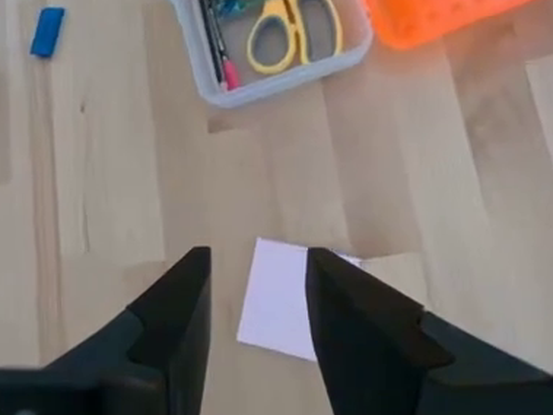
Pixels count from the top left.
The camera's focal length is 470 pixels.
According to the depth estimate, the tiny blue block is 0.440 meters from the camera.
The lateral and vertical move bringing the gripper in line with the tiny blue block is 0.163 meters to the left and 0.048 meters up.
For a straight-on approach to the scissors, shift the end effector 0.043 meters to the right and 0.050 meters up.
